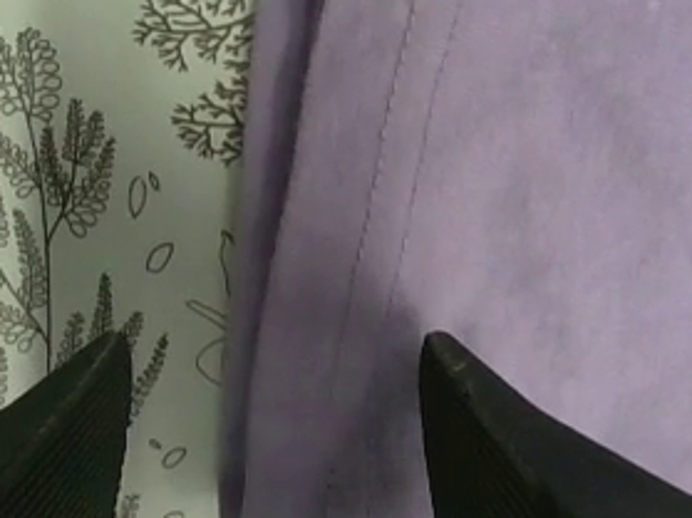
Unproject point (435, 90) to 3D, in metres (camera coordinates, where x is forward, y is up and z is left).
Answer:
(0.144, 0.025, -0.013)

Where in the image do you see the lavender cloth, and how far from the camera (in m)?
(680, 68), 0.153 m

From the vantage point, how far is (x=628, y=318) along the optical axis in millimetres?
164

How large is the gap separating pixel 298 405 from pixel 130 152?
0.155 feet

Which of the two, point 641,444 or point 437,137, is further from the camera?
point 641,444

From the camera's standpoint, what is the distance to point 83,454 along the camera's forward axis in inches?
4.34

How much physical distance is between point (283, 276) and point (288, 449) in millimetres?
29

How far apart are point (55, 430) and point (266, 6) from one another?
0.07 m

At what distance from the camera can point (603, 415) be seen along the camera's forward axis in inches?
6.63

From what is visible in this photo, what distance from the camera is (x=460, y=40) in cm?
14.3

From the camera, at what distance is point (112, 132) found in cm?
14.2

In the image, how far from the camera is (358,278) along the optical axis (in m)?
0.15

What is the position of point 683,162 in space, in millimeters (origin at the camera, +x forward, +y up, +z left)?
(158, 15, -53)

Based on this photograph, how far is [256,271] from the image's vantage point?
0.15 m

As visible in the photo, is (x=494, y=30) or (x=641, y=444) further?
(x=641, y=444)

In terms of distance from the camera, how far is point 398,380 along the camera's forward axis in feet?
0.51
